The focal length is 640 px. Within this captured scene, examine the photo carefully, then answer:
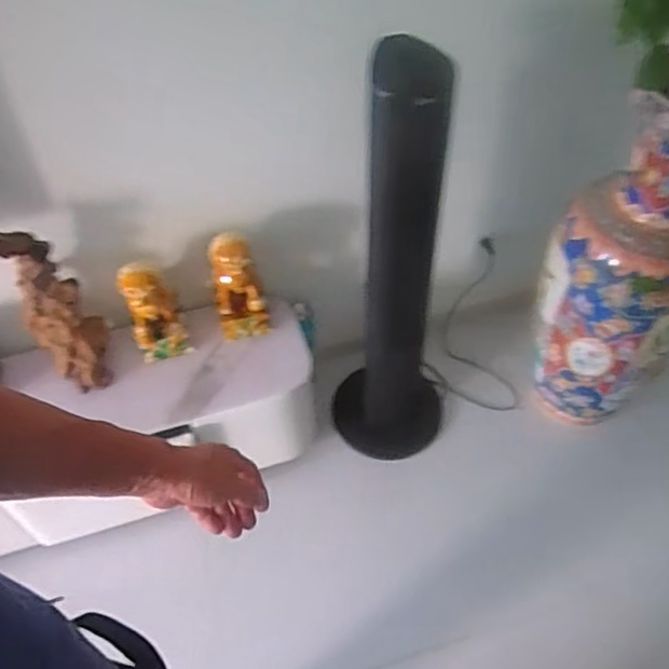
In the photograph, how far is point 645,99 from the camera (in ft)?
3.591

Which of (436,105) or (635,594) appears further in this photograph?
(635,594)

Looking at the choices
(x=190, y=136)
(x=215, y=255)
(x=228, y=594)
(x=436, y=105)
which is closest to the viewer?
(x=436, y=105)

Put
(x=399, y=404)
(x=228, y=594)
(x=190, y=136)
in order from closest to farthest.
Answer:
(x=190, y=136) → (x=228, y=594) → (x=399, y=404)

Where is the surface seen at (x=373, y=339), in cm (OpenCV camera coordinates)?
(10.2, 1.3, 166.4)

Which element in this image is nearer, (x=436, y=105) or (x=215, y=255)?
(x=436, y=105)

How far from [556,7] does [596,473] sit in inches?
42.22

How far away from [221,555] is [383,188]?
0.902 metres

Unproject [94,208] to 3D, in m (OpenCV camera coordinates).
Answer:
(-0.468, -0.245, 1.257)

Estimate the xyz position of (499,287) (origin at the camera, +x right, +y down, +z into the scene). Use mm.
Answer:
(462, -132, 1811)

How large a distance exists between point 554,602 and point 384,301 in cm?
78.3

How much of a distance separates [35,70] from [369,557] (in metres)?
1.203

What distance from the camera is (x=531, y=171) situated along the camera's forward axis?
4.880ft

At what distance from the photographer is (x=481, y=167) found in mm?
1547

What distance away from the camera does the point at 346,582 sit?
148.3 centimetres

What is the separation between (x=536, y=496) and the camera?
1590mm

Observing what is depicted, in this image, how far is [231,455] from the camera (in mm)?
676

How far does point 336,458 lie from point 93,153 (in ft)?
3.077

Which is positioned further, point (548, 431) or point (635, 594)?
point (548, 431)

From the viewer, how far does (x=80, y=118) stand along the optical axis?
1083 mm

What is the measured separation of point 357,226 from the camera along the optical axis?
55.39 inches

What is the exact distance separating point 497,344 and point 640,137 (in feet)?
2.247

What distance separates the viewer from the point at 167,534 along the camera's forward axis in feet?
4.952
